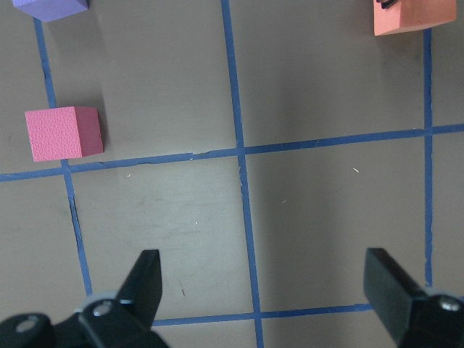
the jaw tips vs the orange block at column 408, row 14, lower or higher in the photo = lower
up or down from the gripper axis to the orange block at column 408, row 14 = up
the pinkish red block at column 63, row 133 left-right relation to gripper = left
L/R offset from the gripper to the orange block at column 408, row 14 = right 16.0 cm
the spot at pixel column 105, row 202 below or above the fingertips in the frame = above
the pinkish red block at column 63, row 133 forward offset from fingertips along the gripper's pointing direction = 23.7 cm
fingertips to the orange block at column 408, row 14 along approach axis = 23.2 cm
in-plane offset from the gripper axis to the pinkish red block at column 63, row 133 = left 21.8 cm / up 3.5 cm
